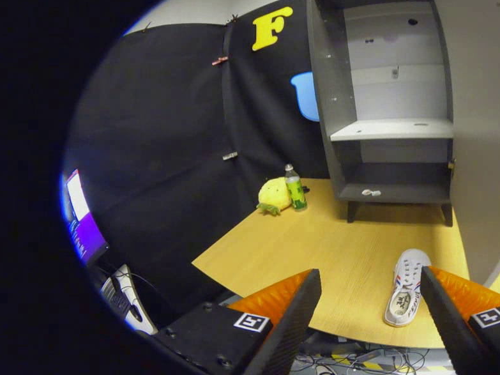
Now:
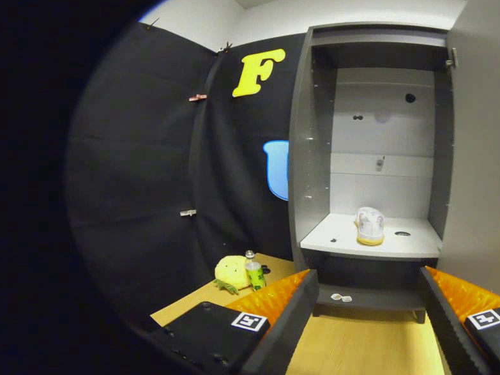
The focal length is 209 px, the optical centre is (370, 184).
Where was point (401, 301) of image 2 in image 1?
[428, 193]
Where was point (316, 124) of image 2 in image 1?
[333, 50]
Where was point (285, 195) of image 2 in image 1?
[316, 116]
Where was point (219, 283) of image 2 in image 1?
[263, 207]
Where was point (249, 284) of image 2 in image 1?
[290, 201]
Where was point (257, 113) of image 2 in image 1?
[279, 57]
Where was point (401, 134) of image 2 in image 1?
[411, 48]
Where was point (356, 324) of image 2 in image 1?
[387, 220]
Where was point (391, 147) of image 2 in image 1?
[403, 59]
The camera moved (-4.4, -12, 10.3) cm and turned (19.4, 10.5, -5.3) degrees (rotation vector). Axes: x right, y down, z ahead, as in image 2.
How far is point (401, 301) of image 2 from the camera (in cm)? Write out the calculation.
Same point in image 1: (428, 193)
Lens distortion: too large to triangulate
Estimated depth ≈ 46.2 cm
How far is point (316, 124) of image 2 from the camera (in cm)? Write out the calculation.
Same point in image 1: (333, 50)
Lens distortion: too large to triangulate
Estimated depth ≈ 52.7 cm
